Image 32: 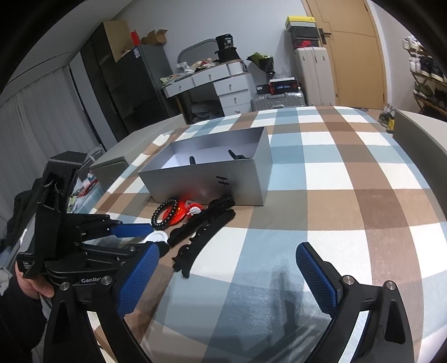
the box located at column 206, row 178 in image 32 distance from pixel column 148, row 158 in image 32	38.1cm
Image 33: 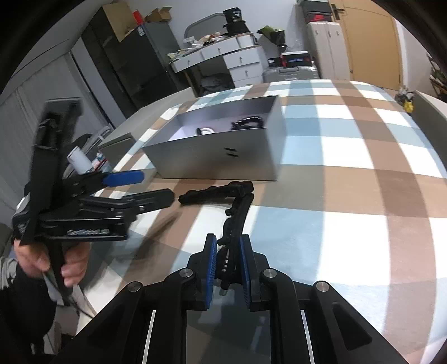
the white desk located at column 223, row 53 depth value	123.4cm
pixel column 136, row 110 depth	216.0cm
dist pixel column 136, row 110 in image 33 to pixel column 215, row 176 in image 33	271.9cm
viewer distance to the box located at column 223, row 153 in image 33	17.9cm
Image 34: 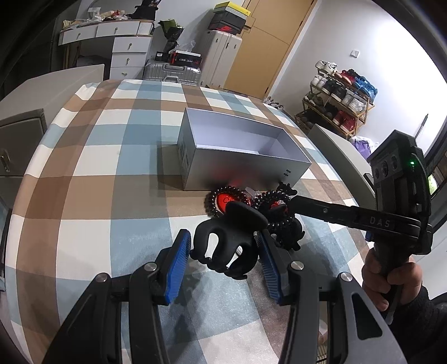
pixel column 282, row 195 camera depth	21.2cm
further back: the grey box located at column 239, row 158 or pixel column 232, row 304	the grey box located at column 239, row 158
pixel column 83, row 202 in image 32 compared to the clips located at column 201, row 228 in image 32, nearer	the clips located at column 201, row 228 in image 32
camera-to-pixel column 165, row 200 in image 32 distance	26.1cm
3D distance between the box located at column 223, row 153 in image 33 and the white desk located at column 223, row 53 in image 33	167.3cm
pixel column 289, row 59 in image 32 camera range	142.4cm
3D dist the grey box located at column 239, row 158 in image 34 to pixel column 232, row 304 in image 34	15.1cm
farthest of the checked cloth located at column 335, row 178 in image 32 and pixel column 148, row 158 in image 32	pixel column 148, row 158 in image 32
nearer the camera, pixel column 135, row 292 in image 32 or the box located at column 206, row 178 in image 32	pixel column 135, row 292 in image 32
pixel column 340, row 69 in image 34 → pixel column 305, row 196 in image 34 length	198.3cm
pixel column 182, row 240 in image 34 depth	10.0cm
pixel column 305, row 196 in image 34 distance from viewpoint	29.1cm
